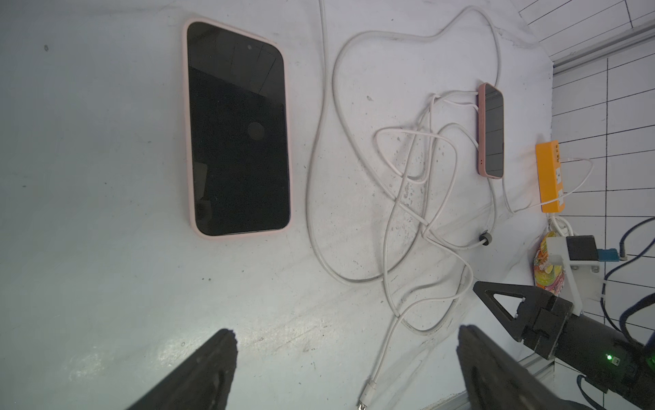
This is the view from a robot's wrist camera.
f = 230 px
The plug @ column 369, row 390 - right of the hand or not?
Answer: Yes
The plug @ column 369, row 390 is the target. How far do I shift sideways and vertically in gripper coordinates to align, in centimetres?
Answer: 3.4 centimetres to the right, 20.5 centimetres down
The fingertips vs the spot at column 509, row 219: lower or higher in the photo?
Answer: Lower
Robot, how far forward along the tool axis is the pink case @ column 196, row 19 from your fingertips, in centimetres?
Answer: 14.5 centimetres
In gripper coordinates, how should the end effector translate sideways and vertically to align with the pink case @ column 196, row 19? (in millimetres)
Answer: 104 millimetres to the left, 126 millimetres up
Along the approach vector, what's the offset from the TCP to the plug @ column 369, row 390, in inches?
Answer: 3.2 inches
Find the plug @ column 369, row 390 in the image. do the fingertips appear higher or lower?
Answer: Higher
